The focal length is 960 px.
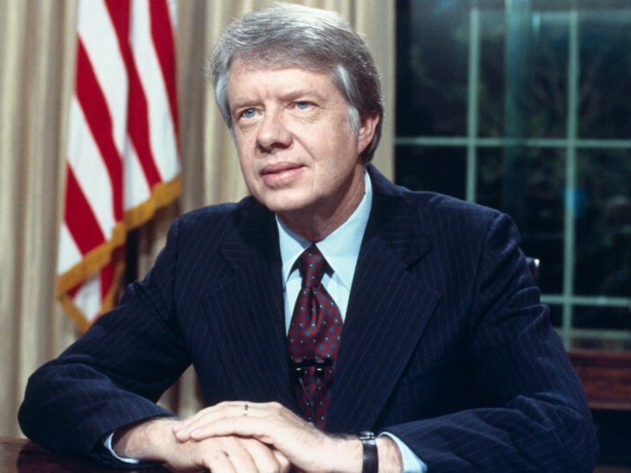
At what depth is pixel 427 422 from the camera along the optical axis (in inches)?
61.9

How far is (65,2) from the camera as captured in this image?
385 centimetres

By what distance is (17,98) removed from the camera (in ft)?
12.8

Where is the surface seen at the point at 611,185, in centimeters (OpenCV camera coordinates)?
(128, -22, 417)

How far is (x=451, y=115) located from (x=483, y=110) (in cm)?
14

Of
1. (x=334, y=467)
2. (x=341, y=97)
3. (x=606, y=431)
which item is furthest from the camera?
(x=606, y=431)

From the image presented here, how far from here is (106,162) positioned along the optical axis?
3.50m

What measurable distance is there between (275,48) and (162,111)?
1747mm

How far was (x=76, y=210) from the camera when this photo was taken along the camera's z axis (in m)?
3.49

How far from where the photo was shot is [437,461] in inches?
59.1

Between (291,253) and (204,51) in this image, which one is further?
(204,51)

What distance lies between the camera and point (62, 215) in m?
3.54

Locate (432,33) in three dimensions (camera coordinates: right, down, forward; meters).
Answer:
(0.51, -0.89, 4.20)

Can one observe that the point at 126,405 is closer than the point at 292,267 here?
Yes

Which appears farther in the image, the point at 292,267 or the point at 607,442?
the point at 607,442

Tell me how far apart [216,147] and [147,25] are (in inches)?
21.2

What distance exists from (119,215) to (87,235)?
14cm

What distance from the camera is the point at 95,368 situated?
1916 mm

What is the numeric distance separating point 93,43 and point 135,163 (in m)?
0.46

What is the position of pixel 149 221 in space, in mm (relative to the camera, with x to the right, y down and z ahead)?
(-657, -60, 3772)

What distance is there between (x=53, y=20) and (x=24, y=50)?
0.58 ft

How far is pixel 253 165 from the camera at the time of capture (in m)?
1.90

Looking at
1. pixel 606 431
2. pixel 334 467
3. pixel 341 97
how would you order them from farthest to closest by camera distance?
1. pixel 606 431
2. pixel 341 97
3. pixel 334 467
